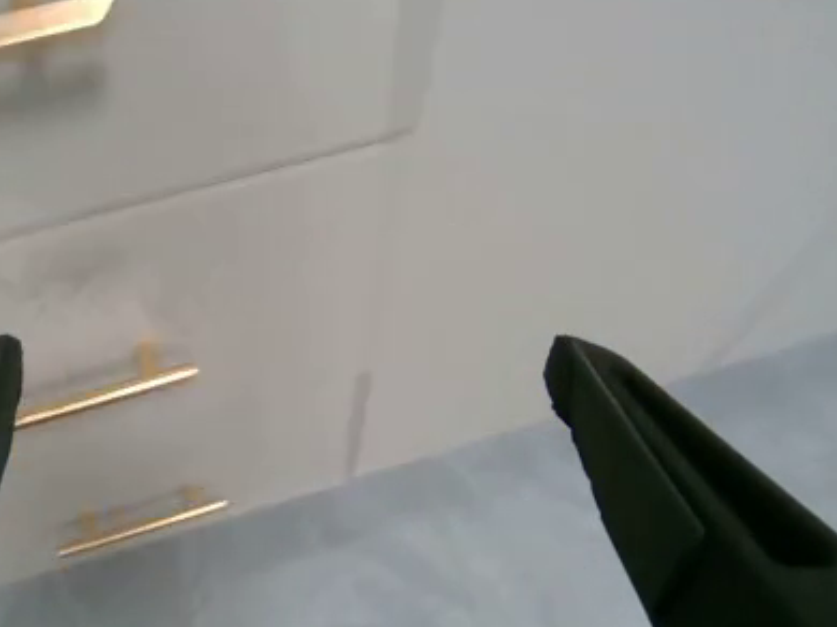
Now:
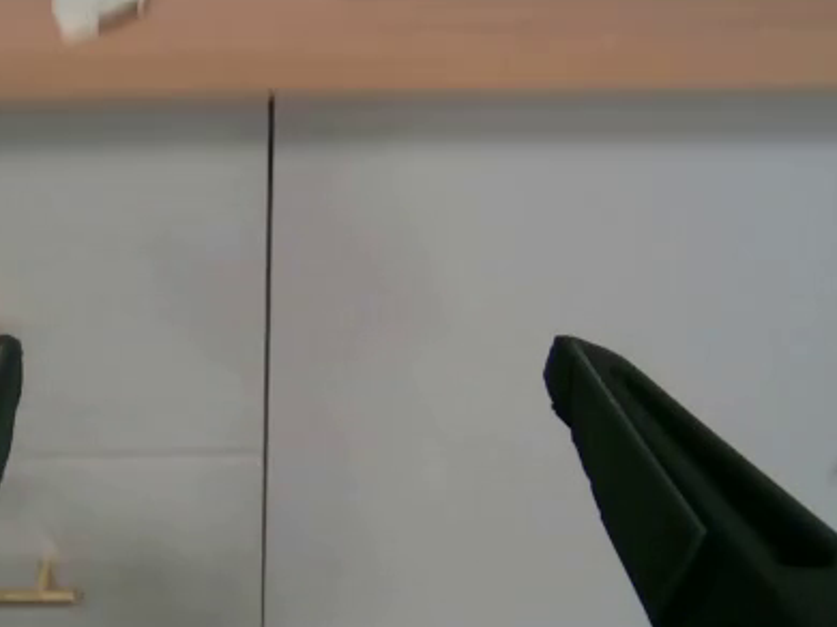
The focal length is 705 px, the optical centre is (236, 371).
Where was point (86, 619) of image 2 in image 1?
[182, 404]
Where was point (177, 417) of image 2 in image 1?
[288, 117]
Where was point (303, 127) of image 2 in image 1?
out of view
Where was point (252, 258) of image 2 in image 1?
out of view
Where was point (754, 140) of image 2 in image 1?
out of view
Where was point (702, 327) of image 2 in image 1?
out of view
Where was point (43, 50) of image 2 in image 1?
out of view
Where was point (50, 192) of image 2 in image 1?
out of view
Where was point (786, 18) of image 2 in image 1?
out of view
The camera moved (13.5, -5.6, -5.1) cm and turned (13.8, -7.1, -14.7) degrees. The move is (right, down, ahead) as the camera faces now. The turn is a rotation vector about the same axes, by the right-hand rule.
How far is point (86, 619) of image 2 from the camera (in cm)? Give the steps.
Same point in image 1: (182, 404)
Lens distortion: small
Without the rotation = (182, 404) rotated by (-13.8, 7.1, 14.7) degrees = (239, 573)
Parallax in x = 239 - 86 = 153 px
Pixels from centre = 239 - 236 = 3 px
Depth = (focal length * move right - pixels from centre * move ahead) / parallax = (705 * 13.5 - 3 * (-5.1)) / 153 = (9517.5 - (-15.3)) / 153 = 9532.8 / 153 = 62.3 cm
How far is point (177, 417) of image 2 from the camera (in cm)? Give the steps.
Same point in image 1: (288, 117)
Lens distortion: small
Without the rotation = (288, 117) rotated by (-13.8, 7.1, 14.7) degrees = (412, 323)
Parallax in x = 412 - 177 = 235 px
Pixels from centre = 412 - 236 = 176 px
Depth = (focal length * move right - pixels from centre * move ahead) / parallax = (705 * 13.5 - 176 * (-5.1)) / 235 = (9517.5 - (-897.6)) / 235 = 10415.1 / 235 = 44.3 cm
